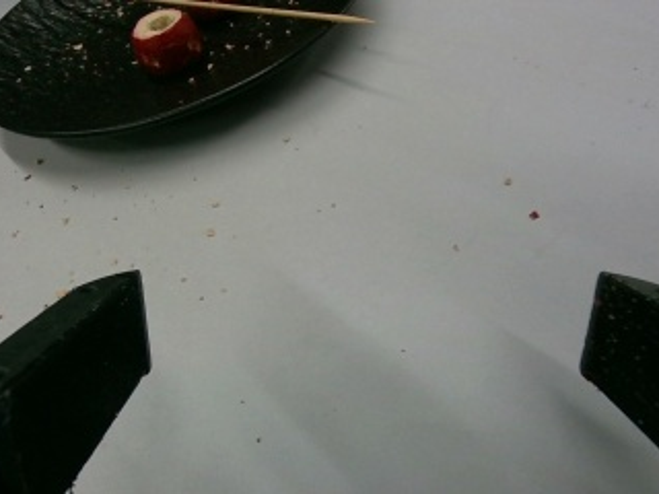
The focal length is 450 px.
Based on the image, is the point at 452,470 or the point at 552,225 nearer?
the point at 452,470

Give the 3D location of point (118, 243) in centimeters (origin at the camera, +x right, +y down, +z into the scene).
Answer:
(-7.8, -0.1, 16.4)

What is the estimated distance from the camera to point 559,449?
3.98 inches

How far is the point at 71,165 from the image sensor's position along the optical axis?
19.6cm

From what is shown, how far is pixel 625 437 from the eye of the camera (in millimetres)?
100

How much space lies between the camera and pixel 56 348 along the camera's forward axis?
6.2cm

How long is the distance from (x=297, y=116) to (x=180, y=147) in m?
0.05

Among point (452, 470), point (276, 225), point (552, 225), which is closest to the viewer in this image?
point (452, 470)

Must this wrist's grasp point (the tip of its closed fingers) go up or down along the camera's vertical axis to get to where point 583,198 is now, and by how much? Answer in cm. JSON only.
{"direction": "up", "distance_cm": 2.1}

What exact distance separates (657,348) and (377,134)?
0.12m

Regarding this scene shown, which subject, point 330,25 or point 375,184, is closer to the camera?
point 375,184

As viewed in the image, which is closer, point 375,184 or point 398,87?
point 375,184

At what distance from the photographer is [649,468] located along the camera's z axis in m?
0.10

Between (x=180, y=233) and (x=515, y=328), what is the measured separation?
11.5 cm

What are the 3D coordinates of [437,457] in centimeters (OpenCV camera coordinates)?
(2.5, 4.9, 10.5)

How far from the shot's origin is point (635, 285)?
0.253 ft

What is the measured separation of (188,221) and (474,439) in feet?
0.39

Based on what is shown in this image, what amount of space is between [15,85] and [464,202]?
21.6cm

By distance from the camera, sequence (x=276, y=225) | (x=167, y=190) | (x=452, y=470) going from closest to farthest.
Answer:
(x=452, y=470) → (x=276, y=225) → (x=167, y=190)

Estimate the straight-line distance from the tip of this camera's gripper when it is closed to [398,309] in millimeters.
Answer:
23

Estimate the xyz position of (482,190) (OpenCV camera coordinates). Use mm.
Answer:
(50, -19, 147)

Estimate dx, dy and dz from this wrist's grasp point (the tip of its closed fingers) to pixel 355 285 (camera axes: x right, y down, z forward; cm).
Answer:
(0.1, 0.5, 2.3)

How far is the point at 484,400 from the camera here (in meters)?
0.11

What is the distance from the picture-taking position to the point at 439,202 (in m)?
0.15

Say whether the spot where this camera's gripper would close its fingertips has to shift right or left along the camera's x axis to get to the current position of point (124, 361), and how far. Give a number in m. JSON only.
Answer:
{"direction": "left", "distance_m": 0.044}

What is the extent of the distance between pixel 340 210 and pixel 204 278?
5.1 centimetres

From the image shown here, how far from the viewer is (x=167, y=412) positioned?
12.3 centimetres
